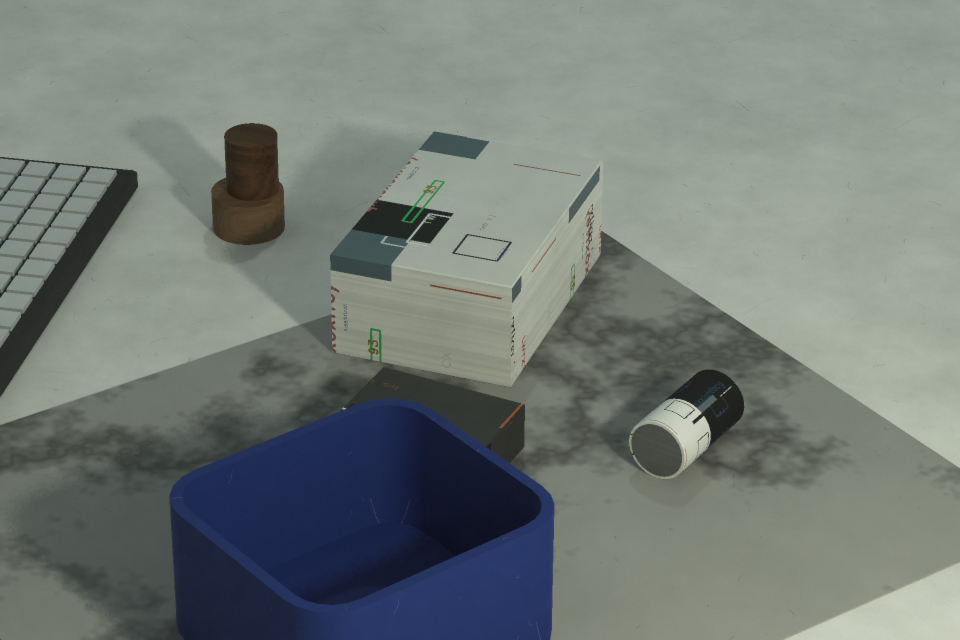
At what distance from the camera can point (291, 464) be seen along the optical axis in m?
1.387

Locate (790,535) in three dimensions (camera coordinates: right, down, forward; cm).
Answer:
(15.3, 10.6, 143.8)

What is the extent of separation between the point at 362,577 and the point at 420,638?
0.110 meters

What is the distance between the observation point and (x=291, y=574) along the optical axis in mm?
1402

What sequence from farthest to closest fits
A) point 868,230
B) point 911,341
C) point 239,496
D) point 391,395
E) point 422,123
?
point 422,123
point 868,230
point 911,341
point 391,395
point 239,496

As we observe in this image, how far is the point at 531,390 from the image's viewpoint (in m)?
1.554

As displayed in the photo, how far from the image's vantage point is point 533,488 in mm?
1344

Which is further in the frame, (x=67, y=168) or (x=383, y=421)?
(x=67, y=168)

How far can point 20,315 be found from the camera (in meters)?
1.590

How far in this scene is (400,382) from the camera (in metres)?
1.508

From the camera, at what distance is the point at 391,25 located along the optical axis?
195.4cm

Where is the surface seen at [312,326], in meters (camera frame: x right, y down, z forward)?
(-0.092, 0.004, 1.610)

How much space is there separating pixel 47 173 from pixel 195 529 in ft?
1.543

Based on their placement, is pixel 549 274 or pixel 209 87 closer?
pixel 549 274

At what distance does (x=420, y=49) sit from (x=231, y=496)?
24.21 inches

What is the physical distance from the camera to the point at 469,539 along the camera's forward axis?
140.2 cm

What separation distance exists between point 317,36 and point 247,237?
28.7 cm
